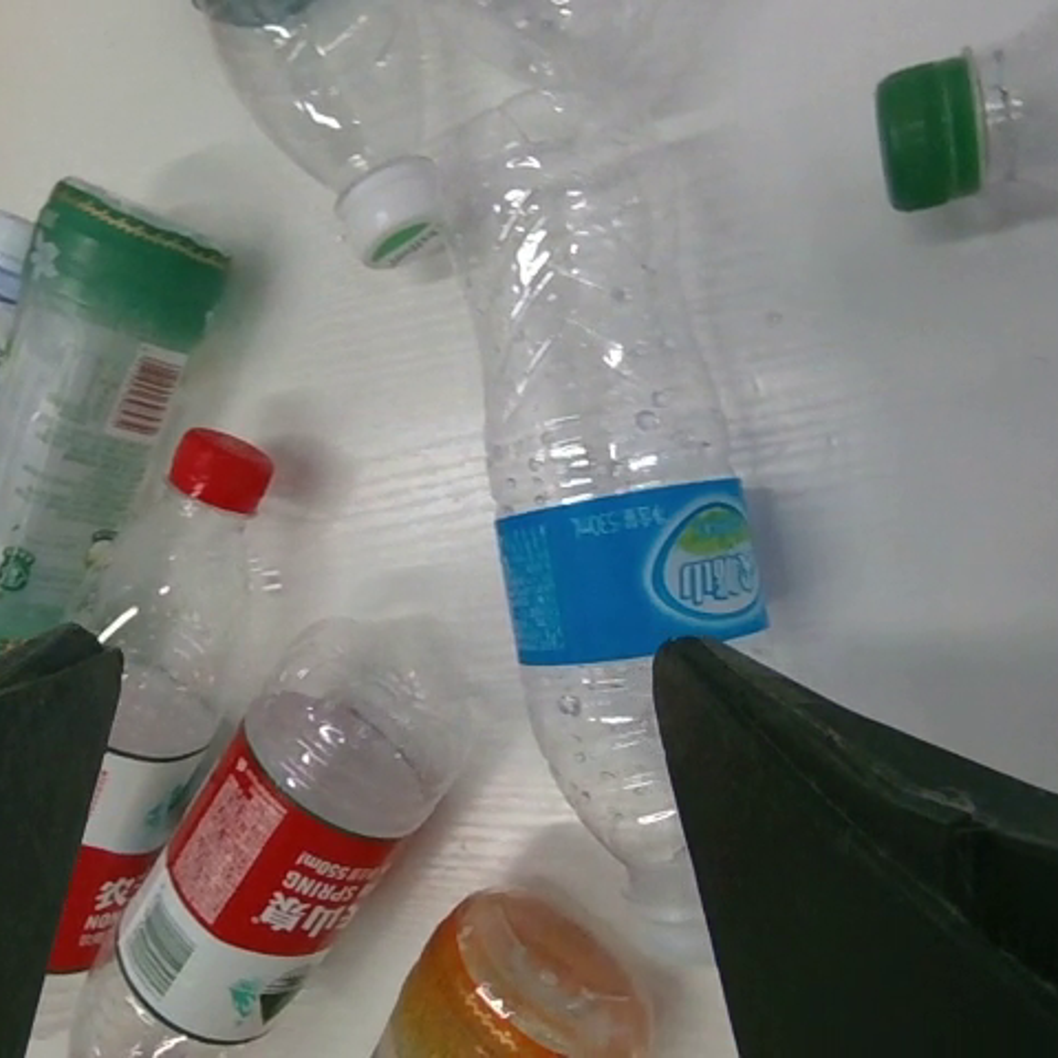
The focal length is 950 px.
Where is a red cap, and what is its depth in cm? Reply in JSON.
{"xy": [219, 468], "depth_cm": 30.0}
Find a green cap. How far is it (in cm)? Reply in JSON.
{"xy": [926, 93], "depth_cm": 20.6}
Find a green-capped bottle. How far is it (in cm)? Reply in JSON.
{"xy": [126, 276], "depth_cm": 30.0}
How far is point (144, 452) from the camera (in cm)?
33.0
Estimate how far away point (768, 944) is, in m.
0.104
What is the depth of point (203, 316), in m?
0.324
